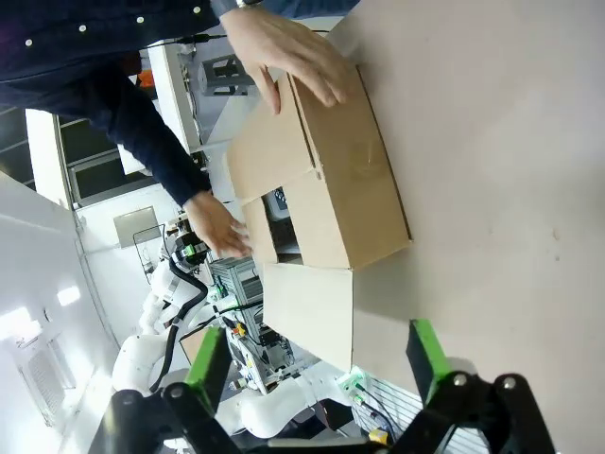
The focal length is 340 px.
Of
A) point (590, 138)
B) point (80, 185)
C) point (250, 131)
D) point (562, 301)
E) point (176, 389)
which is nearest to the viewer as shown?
point (176, 389)

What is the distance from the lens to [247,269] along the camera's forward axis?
259.3 cm

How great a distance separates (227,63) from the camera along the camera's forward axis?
2.574 m

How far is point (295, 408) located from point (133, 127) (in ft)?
2.633

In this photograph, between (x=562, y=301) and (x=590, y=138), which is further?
(x=562, y=301)

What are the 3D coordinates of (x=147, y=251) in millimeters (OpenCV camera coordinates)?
(-2286, 232, 4660)

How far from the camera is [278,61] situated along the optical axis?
342 mm

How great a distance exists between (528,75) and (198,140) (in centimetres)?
166.0

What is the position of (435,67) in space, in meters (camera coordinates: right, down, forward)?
(0.136, -0.173, 0.304)

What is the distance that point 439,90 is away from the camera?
0.312 m

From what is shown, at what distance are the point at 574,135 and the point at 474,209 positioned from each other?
13.9 centimetres

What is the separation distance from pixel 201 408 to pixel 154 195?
203.16 inches

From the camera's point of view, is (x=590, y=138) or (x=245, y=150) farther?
(x=245, y=150)

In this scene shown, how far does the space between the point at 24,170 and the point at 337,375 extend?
5.035 metres

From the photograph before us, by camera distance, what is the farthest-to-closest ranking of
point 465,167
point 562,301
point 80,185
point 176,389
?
1. point 80,185
2. point 465,167
3. point 562,301
4. point 176,389

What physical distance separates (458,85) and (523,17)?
0.101m

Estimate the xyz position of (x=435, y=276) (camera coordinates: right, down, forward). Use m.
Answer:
(0.167, 0.052, 0.408)

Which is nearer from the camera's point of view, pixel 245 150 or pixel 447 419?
pixel 447 419

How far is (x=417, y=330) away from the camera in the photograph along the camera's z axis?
123 mm

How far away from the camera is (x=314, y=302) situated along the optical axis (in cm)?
47.5

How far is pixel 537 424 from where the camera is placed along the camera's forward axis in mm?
67

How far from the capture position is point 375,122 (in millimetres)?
408

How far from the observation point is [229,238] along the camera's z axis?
658 millimetres
